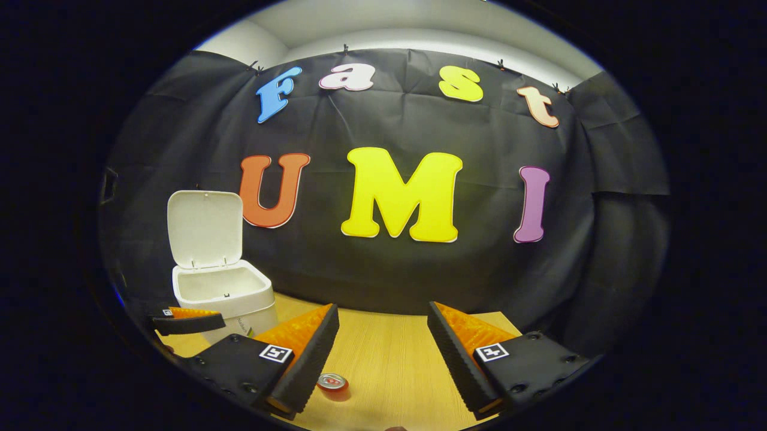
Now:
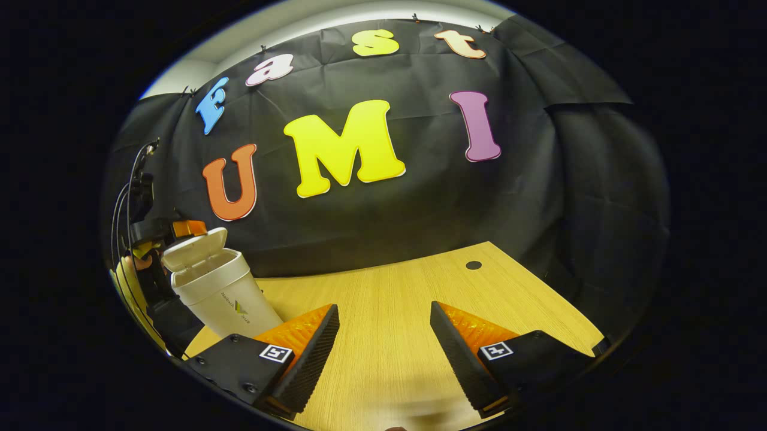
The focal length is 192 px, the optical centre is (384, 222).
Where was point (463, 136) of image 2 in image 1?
[518, 215]
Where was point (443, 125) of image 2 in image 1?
[504, 200]
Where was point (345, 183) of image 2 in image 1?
[395, 235]
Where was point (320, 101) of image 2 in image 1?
[394, 135]
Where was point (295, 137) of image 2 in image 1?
[358, 168]
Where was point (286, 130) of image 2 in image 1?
[350, 156]
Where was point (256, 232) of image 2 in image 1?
[279, 248]
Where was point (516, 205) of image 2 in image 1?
[536, 285]
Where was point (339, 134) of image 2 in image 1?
[405, 181]
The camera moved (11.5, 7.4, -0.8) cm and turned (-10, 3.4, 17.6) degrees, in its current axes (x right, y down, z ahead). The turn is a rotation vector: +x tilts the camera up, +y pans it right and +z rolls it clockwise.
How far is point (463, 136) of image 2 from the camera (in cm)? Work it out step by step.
Match in image 1: (518, 215)
Lens distortion: too large to triangulate
Depth by eye ≈ 57.6 cm
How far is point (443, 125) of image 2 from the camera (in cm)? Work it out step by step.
Match in image 1: (504, 200)
Lens distortion: too large to triangulate
Depth by eye ≈ 56.3 cm
